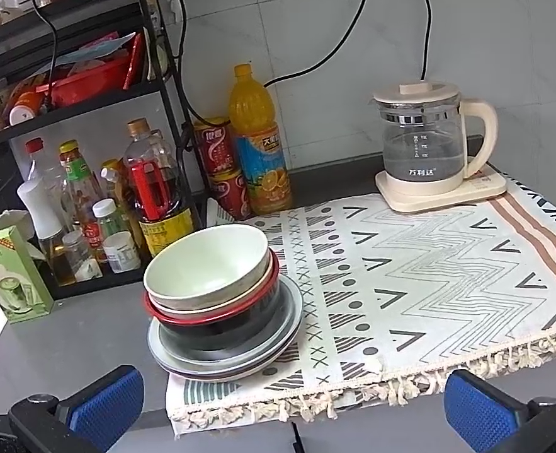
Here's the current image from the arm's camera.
Say the depth of the point at 216,11. [mm] Answer: 778 mm.
Looking at this photo, what's the depth of the point at 405,316 in mm? Answer: 565 mm.
For the point at 346,123 and the point at 207,346, whose distance to the camera is larger? Answer: The point at 346,123.
I need to know: is the point at 457,197 nearer the camera than the point at 366,325 is? Reply YES or NO. Answer: NO.
Please determine how far apart the point at 366,325 and the point at 405,316 are. [mm] Answer: 51 mm.
Determine whether the point at 427,134 is positioned at a distance of less than 1000 mm from the camera. Reply YES or NO. Answer: YES.
